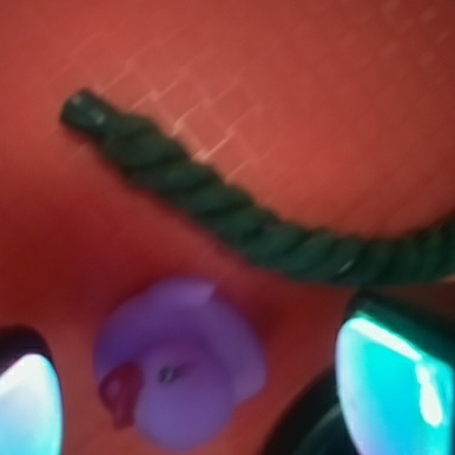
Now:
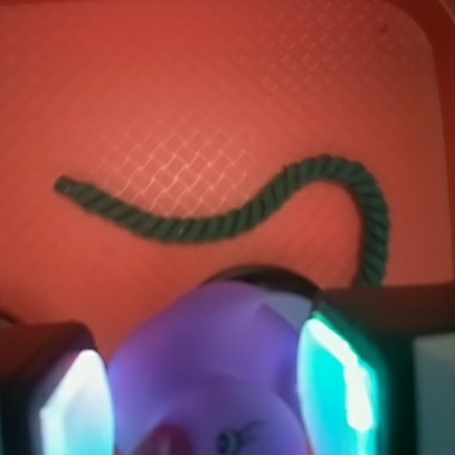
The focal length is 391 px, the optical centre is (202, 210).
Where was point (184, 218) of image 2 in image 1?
[323, 229]
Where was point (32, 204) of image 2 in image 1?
[3, 146]
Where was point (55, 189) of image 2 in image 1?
[72, 120]
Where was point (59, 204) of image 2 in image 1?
[66, 156]
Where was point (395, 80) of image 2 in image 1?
out of view
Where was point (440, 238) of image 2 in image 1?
out of view
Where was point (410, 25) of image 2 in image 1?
out of view
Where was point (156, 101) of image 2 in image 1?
out of view
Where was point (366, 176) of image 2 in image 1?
out of view
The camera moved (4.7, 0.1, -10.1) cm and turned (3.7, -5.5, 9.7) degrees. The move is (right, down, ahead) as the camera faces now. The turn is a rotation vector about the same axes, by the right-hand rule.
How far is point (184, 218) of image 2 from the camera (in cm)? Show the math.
In image 1: (323, 229)
Lens distortion: small
Corrected for the turn = (323, 229) rotated by (-3.7, 5.5, -9.7) degrees = (370, 231)
Shift in x = 370 - 184 = 186 px
Pixels from centre = 370 - 202 = 168 px
Depth = (focal length * move right - pixels from centre * move ahead) / shift = (391 * 4.7 - 168 * (-10.1)) / 186 = (1837.7 - (-1696.8)) / 186 = 3534.5 / 186 = 19.0 cm
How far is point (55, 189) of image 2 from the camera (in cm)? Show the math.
In image 1: (72, 120)
Lens distortion: small
Corrected for the turn = (72, 120) rotated by (-3.7, 5.5, -9.7) degrees = (103, 167)
Shift in x = 103 - 55 = 48 px
Pixels from centre = 103 - 202 = -99 px
Depth = (focal length * move right - pixels from centre * move ahead) / shift = (391 * 4.7 - (-99) * (-10.1)) / 48 = (1837.7 - 999.9) / 48 = 837.8 / 48 = 17.5 cm
